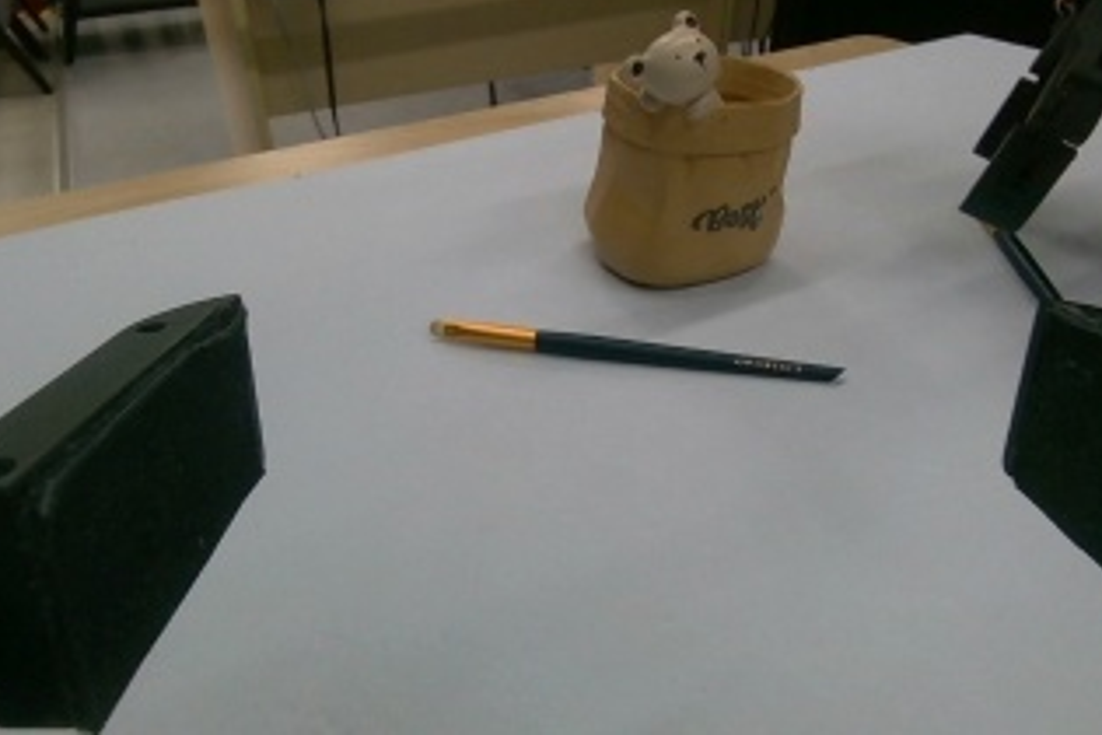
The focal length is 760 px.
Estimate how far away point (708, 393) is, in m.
0.263
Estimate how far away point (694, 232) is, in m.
0.300
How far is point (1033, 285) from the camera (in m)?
0.316
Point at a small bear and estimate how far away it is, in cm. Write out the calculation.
Position in the image: (673, 71)
Edge pixels: (652, 42), (712, 106)
Size in pixels = √((712 - 652)² + (106 - 42)²) = 88 px
Physical size ≈ 3.1 cm
Depth = focal length × physical size / size in pixels = 760 × 3.1 / 88 = 26.8 cm
